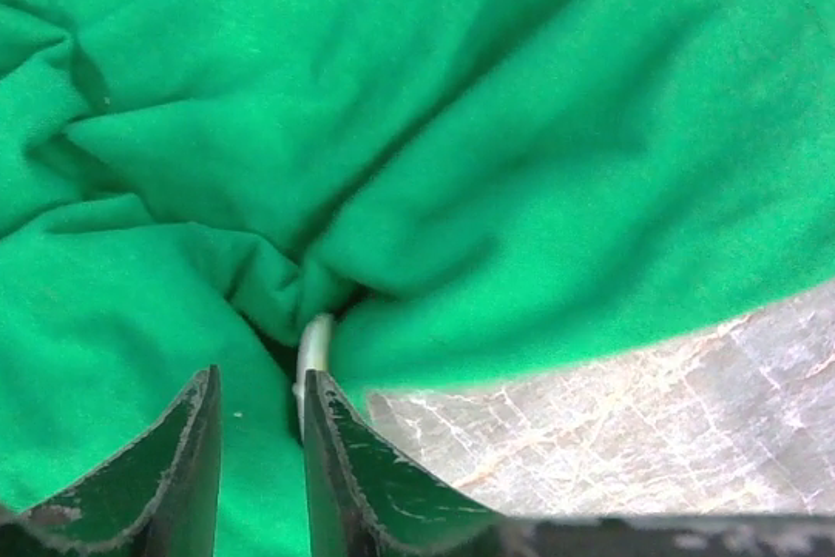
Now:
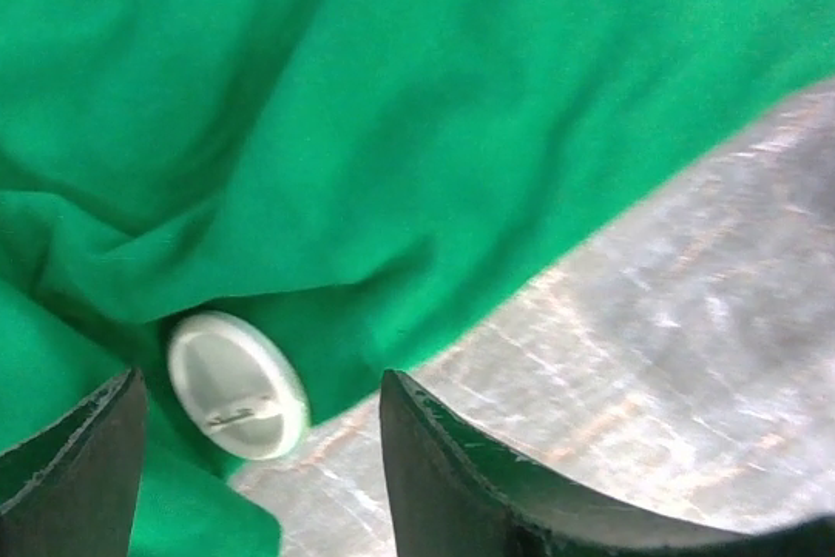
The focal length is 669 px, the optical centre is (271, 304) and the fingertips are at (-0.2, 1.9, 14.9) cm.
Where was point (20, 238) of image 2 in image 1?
[223, 268]
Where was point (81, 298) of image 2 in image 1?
[262, 325]
